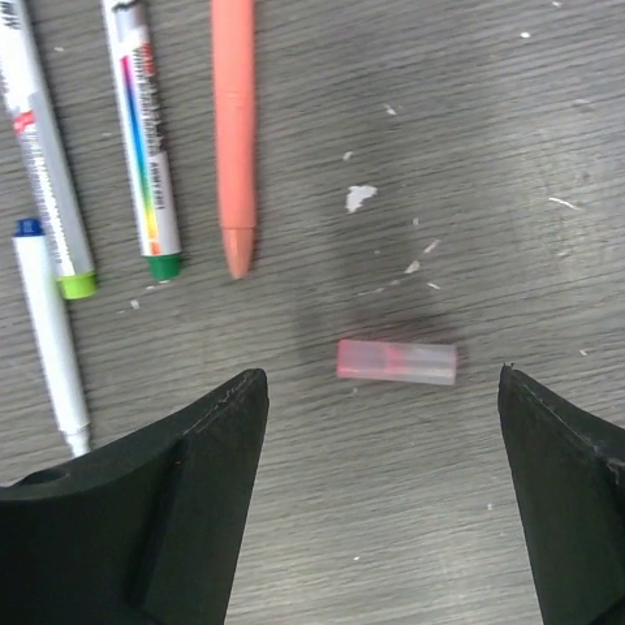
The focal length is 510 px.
**Which way in the image should the small translucent pinkish pen cap located at 421,363 be dragged so it ends up nearer the dark blue cap located at 26,227, right or left?**
left

**Someone meant to say 'the right one' of the dark blue cap located at 26,227 and the small translucent pinkish pen cap located at 421,363, as the camera sees them, but said 'the left one' by mistake. Which did they intend, the dark blue cap located at 26,227 or the small translucent pinkish pen cap located at 421,363?**
the small translucent pinkish pen cap

